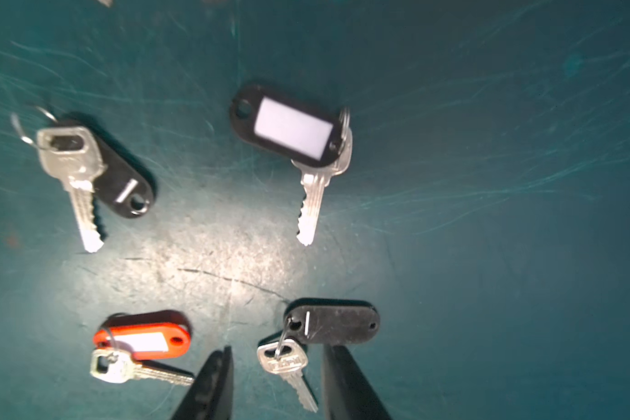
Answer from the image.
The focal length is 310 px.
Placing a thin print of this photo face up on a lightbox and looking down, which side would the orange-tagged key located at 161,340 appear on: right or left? Left
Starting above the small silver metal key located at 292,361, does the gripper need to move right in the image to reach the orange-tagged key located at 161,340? No
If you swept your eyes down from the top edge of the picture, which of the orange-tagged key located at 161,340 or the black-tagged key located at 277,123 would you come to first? The black-tagged key
